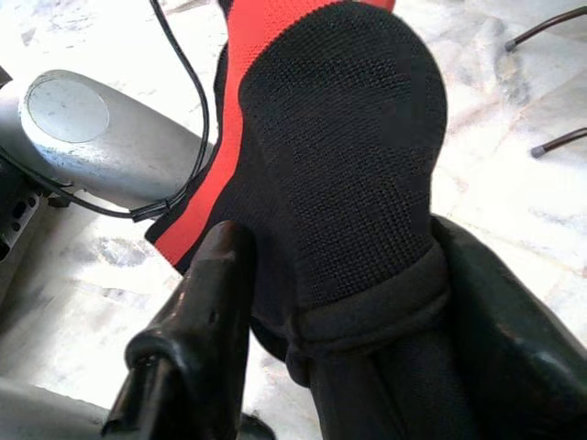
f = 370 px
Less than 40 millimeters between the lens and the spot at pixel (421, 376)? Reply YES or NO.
NO
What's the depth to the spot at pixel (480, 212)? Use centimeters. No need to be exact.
I'd say 88 centimeters.
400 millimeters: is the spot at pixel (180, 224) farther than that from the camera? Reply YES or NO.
NO
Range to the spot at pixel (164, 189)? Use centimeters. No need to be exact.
The spot at pixel (164, 189) sits about 28 centimeters away.
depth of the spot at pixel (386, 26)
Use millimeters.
It's about 76 millimeters away.
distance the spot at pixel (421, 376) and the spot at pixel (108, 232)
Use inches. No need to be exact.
About 42 inches.
